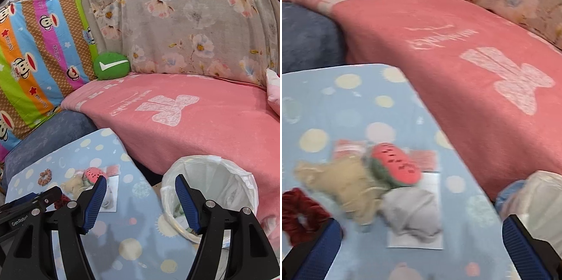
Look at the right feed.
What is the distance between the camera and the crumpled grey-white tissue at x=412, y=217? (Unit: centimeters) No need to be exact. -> The crumpled grey-white tissue at x=412, y=217 appears at a camera distance of 25 cm.
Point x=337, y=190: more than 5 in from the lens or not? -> yes
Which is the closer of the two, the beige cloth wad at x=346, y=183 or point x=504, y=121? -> Between point x=504, y=121 and the beige cloth wad at x=346, y=183, the nearer to the camera turns out to be the beige cloth wad at x=346, y=183.
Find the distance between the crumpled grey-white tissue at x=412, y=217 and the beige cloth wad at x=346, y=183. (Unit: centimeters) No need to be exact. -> The real-world distance between the crumpled grey-white tissue at x=412, y=217 and the beige cloth wad at x=346, y=183 is approximately 8 cm.
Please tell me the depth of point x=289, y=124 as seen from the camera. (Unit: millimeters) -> Measured from the camera, point x=289, y=124 is 337 mm away.
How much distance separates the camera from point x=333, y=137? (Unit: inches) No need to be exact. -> In camera coordinates, point x=333, y=137 has a depth of 14 in.
